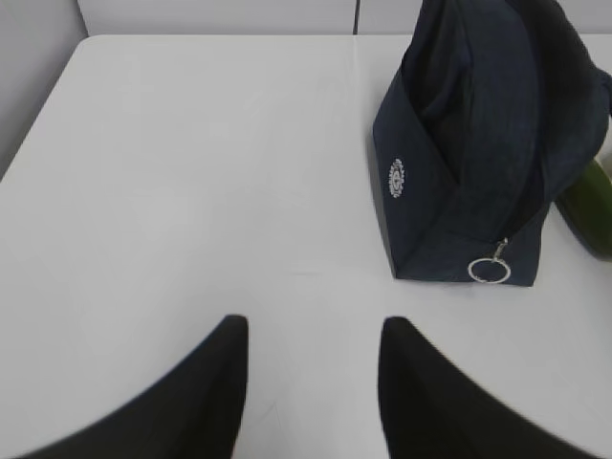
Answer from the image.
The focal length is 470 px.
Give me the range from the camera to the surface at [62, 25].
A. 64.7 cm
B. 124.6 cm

A.

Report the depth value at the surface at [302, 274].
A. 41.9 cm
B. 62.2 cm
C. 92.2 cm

A.

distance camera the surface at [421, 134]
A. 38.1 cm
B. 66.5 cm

A.

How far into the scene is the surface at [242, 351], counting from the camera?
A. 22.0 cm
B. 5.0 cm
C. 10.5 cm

C.

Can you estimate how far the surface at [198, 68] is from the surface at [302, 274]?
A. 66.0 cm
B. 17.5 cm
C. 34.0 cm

C.

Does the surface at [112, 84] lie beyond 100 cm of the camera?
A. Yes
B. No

B.

